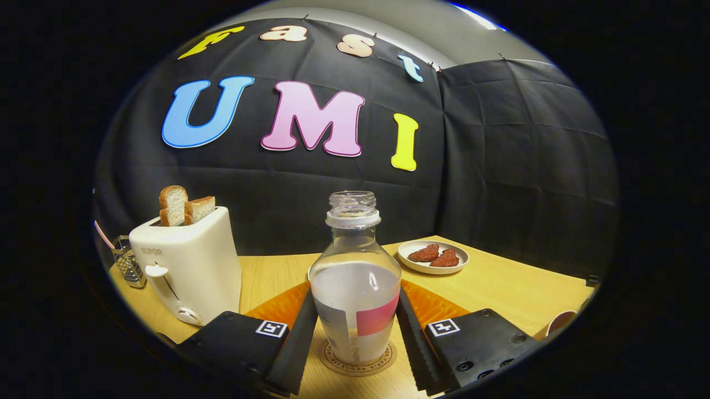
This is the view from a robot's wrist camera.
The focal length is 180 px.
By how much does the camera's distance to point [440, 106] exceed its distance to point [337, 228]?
about 806 mm
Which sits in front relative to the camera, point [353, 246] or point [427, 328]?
point [427, 328]
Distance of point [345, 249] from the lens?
about 104 mm
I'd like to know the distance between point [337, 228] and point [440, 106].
about 1212 mm
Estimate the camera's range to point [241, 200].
about 447 mm
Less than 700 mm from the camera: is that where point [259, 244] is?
yes
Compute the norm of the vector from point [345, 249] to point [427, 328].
about 69 mm
